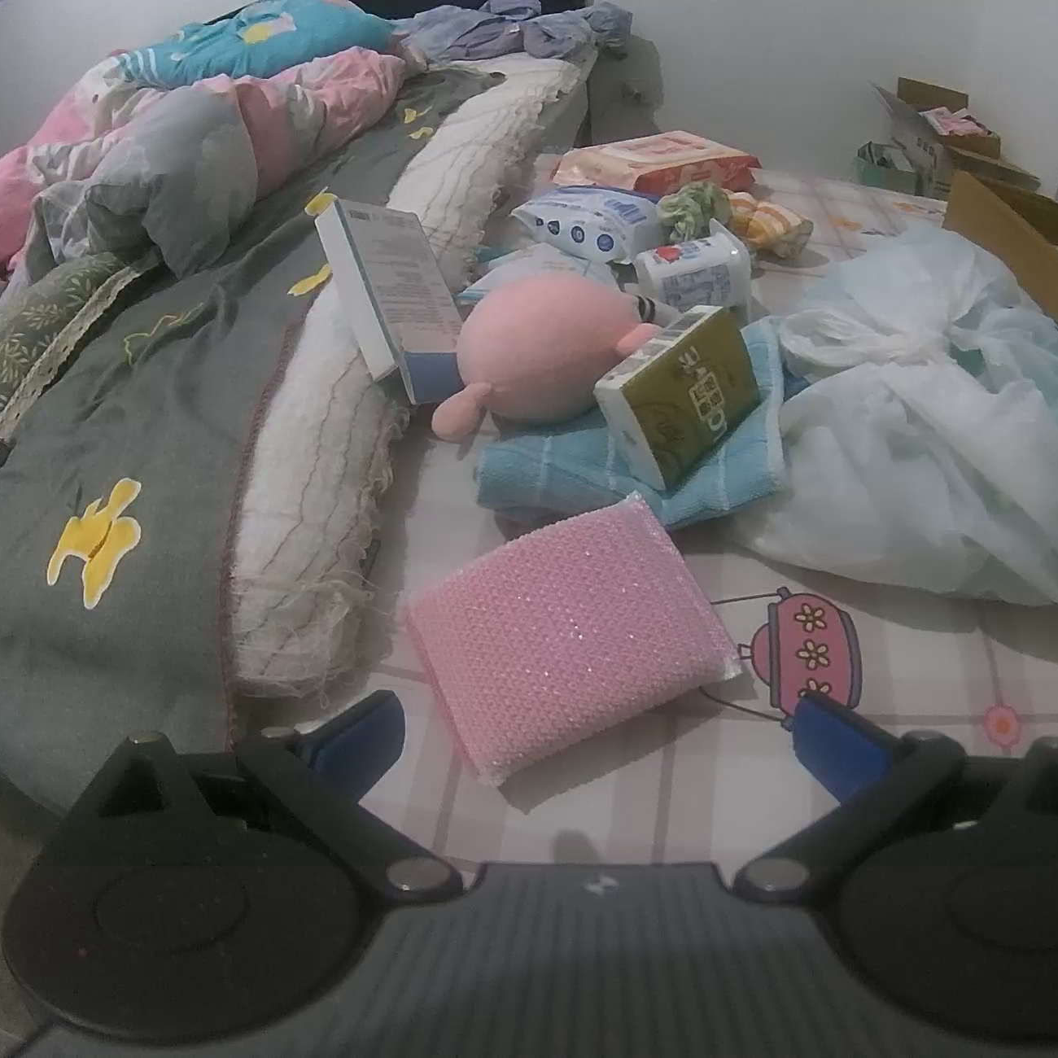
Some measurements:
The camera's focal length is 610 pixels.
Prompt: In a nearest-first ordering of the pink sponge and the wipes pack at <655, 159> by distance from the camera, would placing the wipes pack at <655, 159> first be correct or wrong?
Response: wrong

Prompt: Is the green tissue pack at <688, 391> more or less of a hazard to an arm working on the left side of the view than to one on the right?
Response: less

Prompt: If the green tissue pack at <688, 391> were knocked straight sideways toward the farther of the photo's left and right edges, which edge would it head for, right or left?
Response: left

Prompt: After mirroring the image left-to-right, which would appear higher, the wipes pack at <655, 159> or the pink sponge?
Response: the wipes pack

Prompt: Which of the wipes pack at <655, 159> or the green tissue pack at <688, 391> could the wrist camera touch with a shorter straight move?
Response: the green tissue pack

